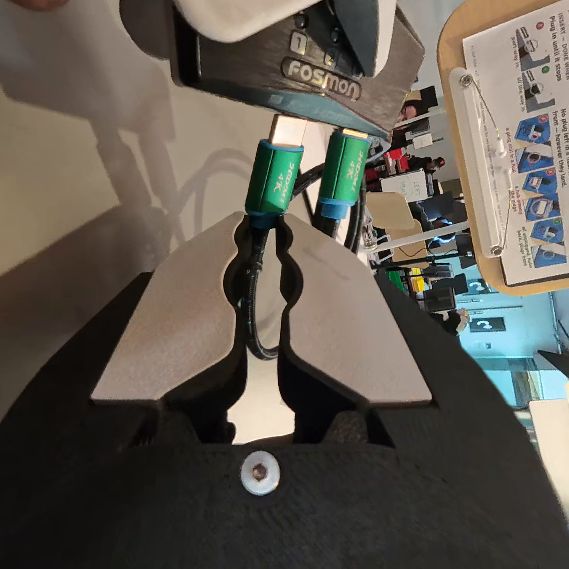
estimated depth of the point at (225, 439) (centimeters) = 18.8
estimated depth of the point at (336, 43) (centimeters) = 9.6
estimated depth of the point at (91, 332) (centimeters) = 7.7
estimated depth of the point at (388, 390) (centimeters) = 7.0
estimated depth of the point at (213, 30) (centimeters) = 6.5
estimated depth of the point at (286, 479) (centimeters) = 5.4
